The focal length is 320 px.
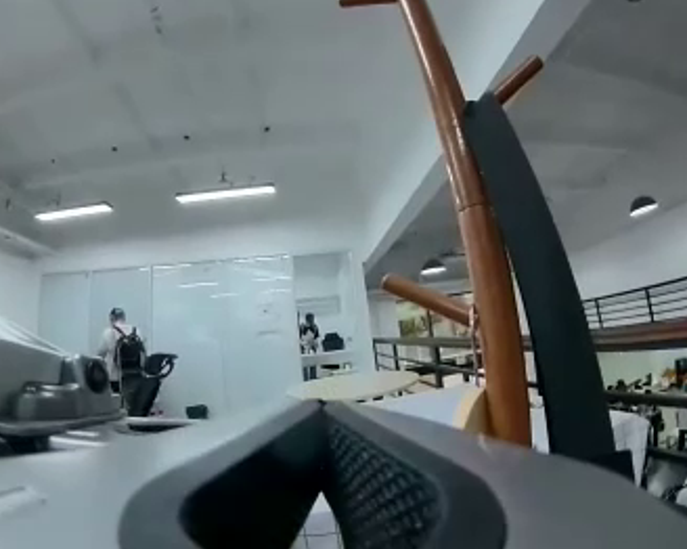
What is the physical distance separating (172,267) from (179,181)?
51.34 inches

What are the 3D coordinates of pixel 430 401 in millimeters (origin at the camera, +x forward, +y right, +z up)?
(1411, 404, -591)

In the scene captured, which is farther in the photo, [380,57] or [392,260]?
[392,260]

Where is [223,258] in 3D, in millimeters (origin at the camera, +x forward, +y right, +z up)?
(4380, -1745, 214)

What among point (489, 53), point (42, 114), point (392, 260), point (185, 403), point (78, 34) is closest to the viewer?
point (489, 53)

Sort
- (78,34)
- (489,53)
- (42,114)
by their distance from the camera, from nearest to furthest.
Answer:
(489,53), (78,34), (42,114)

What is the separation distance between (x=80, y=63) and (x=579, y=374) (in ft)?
12.643

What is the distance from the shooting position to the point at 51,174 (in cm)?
349.8

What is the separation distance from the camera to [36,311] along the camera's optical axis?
12.711 feet

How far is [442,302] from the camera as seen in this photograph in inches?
10.02

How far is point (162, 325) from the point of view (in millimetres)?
4072

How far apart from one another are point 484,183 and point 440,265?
6000mm

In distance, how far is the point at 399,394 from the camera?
1.951m

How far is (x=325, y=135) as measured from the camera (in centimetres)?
374.5

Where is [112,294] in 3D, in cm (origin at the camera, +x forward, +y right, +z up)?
(407.7, -346.2, -35.6)

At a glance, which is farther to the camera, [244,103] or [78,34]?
[244,103]

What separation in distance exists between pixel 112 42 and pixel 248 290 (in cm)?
334.5

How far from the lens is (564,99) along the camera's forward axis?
106.34 inches

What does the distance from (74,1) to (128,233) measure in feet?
11.451

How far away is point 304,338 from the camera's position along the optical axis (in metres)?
4.476

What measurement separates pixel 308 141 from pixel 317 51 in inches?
53.77

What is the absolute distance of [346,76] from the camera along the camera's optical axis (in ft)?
9.388
